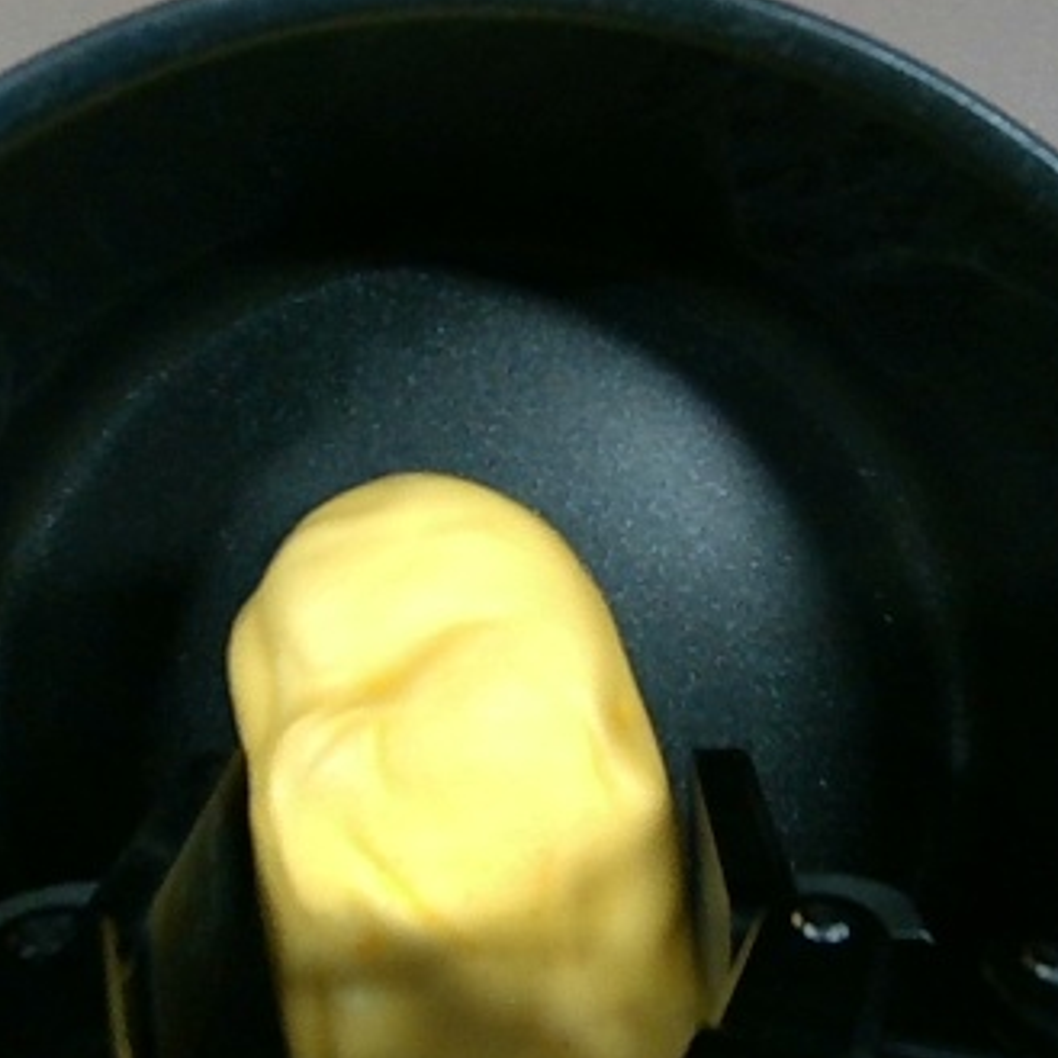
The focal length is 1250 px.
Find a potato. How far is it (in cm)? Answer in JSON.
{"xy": [455, 799], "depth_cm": 13.2}
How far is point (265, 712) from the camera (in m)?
0.14
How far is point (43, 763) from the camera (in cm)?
18.3
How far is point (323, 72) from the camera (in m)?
0.12
